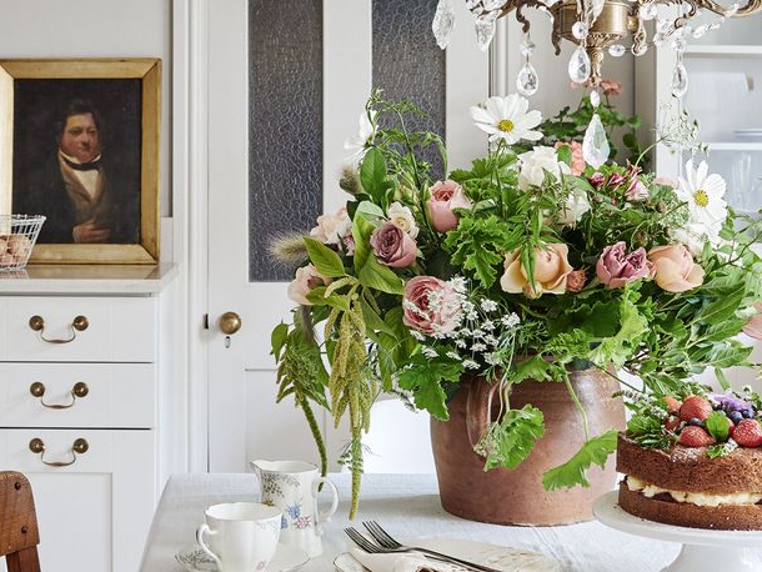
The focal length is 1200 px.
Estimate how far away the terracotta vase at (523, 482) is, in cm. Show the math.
Opposite edges: (429, 424), (625, 424)
Physical size: about 24.7 cm
Apparent size = 625 - 429 = 196 px
Depth = focal length * physical size / apparent size = 1200 * 24.7 / 196 = 151.2 cm
